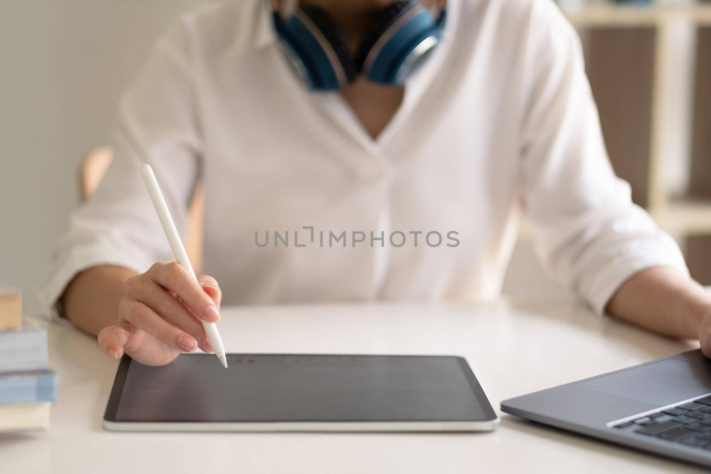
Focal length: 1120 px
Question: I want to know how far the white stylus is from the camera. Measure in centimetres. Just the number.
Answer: 71.7

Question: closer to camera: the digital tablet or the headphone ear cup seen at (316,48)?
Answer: digital tablet

